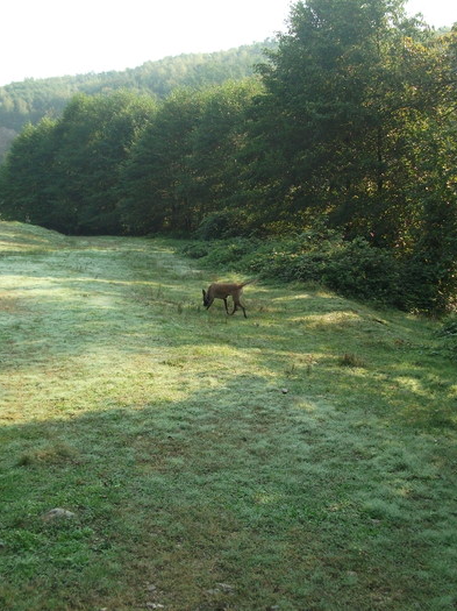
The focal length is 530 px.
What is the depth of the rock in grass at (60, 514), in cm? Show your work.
Opposite edges: (44, 514), (75, 514)
True size: about 29.6 cm
Size in the image = 75 - 44 = 31 px
Distance = focal length * true size / size in the image = 530 * 29.6 / 31 = 506.1 cm
